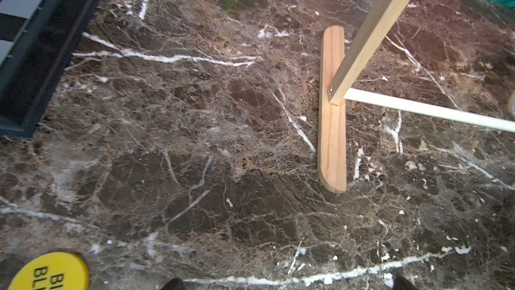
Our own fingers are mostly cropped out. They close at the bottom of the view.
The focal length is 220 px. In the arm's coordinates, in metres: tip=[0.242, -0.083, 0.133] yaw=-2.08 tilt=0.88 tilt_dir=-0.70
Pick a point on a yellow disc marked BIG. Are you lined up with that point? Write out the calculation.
Yellow disc marked BIG: at (48, 288)
Going straight down, the gripper lands at: (257, 273)
Offset right in the picture: about -0.159 m
Offset up in the picture: about -0.007 m
Picture right, in the arm's axes = (cos(yaw), sin(yaw)) = (cos(-2.08), sin(-2.08)) = (-0.487, -0.873)
Picture up, in the arm's axes = (-sin(yaw), cos(yaw)) = (0.873, -0.487)
Move = offset right * picture right + offset up * picture up = -0.159 * (-0.487, -0.873) + (-0.007) * (0.873, -0.487) = (0.071, 0.142) m
New position = tip + move = (0.242, -0.083) + (0.071, 0.142) = (0.313, 0.059) m
Distance to move = sqrt(0.071^2 + 0.142^2) = 0.159 m
Lined up (within 0.02 m)? 0.159 >= 0.02, so no
